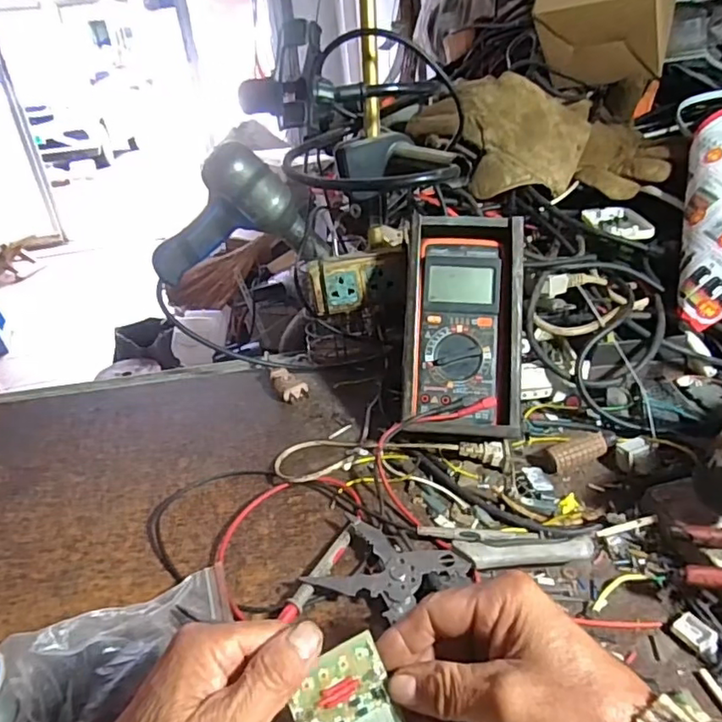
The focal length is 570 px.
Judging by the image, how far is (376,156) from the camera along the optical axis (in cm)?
57.2

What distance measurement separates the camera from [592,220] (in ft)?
2.42

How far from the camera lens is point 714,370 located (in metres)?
0.59

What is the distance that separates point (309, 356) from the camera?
698mm

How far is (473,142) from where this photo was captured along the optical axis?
2.226 ft

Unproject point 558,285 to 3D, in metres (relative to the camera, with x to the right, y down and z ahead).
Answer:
(0.217, -0.083, 0.625)

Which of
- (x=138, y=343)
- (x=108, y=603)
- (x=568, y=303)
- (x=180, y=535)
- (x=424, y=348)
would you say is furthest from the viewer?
(x=138, y=343)

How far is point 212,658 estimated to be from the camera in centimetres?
26.8

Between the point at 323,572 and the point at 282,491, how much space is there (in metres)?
0.10

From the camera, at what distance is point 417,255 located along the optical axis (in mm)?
536

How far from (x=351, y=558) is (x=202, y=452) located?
19.8cm

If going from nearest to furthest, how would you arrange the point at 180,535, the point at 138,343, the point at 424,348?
the point at 180,535, the point at 424,348, the point at 138,343

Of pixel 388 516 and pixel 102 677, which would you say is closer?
pixel 102 677

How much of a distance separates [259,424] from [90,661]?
27.9cm

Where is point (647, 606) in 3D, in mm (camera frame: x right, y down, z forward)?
(195, 168, 389)

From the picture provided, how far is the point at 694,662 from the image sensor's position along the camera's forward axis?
1.153 feet

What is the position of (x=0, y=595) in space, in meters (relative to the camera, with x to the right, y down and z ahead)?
(-0.266, 0.173, 0.420)

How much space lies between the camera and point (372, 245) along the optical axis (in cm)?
62.4

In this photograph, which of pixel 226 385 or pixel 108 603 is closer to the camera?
pixel 108 603

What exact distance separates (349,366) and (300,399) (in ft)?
0.28

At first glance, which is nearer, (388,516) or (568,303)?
(388,516)

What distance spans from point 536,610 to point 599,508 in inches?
8.55

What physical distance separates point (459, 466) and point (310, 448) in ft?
0.47
